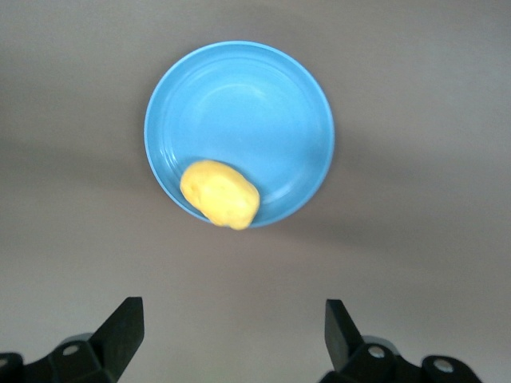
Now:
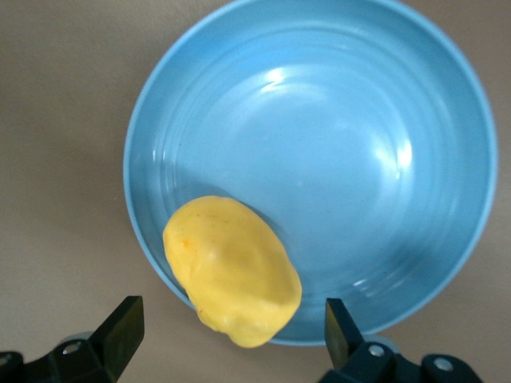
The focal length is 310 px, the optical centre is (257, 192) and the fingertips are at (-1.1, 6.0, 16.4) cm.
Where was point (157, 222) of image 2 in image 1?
[175, 184]
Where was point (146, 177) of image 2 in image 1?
[161, 164]
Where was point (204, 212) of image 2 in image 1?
[195, 170]
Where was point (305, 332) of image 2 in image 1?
[267, 216]
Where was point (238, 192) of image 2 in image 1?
[209, 155]
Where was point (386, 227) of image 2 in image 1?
[293, 147]
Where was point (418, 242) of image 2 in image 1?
[311, 149]
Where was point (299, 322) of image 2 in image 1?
[262, 213]
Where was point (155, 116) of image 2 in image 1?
[155, 132]
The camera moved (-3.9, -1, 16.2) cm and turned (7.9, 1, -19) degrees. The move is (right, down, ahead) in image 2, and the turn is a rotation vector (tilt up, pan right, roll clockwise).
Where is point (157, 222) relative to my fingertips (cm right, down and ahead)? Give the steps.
In image 1: (175, 184)
Lens distortion: small
Corrected for the turn = (175, 184) rotated by (-7.9, -1, 19) degrees = (169, 199)
Shift in y = 199 - 222 = -23 px
Pixels from centre = 199 - 192 = 7 px
Depth = (focal length * move down - pixels from centre * move ahead) / shift = (310 * (-1) - 7 * 16.2) / (-23) = (-310 - 113.4) / (-23) = -423.4 / (-23) = 18.4 cm
Right of the camera = (x - centre x) * depth / focal length = (157 - 257) * 18.4 / 310 = -5.9 cm
Down from the camera = (y - centre y) * depth / focal length = (222 - 192) * 18.4 / 310 = 1.8 cm
From the fingertips = (right, down, depth) - fingertips = (-5.9, 1.8, 18.4) - (-1.1, 6.0, 16.4) = (-4.8, -4.2, 2.0) cm
Would closing now pinch that exact spot? no
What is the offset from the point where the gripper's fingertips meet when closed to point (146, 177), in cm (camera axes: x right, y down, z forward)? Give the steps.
In image 1: (161, 164)
Lens distortion: small
Corrected for the turn = (161, 164) rotated by (-7.9, -1, 19) degrees = (163, 176)
Shift in x = 163 - 146 = 17 px
Pixels from centre = 163 - 257 = -94 px
Depth = (focal length * move right - pixels from centre * move ahead) / shift = (310 * (-3.9) - (-94) * 16.2) / 17 = (-1209 - (-1522.8)) / 17 = 313.8 / 17 = 18.5 cm
Right of the camera = (x - centre x) * depth / focal length = (146 - 257) * 18.5 / 310 = -6.6 cm
Down from the camera = (y - centre y) * depth / focal length = (177 - 192) * 18.5 / 310 = -0.9 cm
From the fingertips = (right, down, depth) - fingertips = (-6.6, -0.9, 18.5) - (-1.1, 6.0, 16.4) = (-5.5, -6.9, 2.1) cm
Would closing now pinch that exact spot? no
